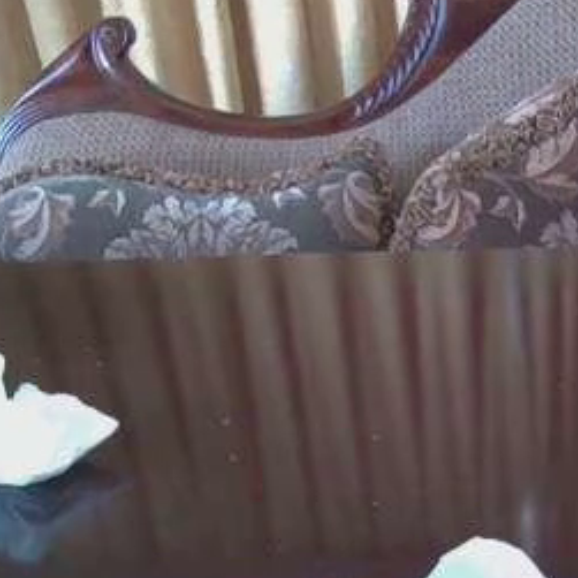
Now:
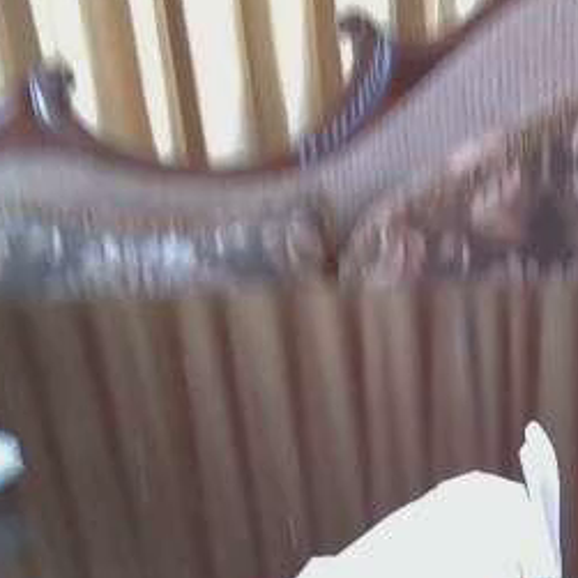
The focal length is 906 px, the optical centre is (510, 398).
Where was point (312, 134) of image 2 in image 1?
[367, 88]
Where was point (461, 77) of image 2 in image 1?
[517, 31]
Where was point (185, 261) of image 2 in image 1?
[244, 219]
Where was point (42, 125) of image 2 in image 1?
[104, 83]
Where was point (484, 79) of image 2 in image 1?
[540, 33]
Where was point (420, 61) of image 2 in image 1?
[475, 13]
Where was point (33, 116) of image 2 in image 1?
[95, 74]
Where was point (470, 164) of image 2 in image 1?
[526, 123]
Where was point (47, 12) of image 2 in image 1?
out of view
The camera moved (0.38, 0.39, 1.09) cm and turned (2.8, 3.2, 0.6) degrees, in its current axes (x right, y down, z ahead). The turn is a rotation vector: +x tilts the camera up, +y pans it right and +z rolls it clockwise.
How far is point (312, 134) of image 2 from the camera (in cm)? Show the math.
Match in image 1: (367, 88)
Lens distortion: small
With the camera's turn undone = (367, 88) rotated by (-2.8, -3.2, -0.6) degrees = (314, 136)
Disparity in x = 314 - 312 = 2 px, too small to triangulate
Depth by eye ~ 170.0 cm
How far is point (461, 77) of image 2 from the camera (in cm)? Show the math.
Match in image 1: (517, 31)
Lens distortion: small
With the camera's turn undone = (517, 31) rotated by (-2.8, -3.2, -0.6) degrees = (463, 81)
Disparity in y = 81 - 77 = 4 px, too small to triangulate
Depth by eye ~ 163.5 cm
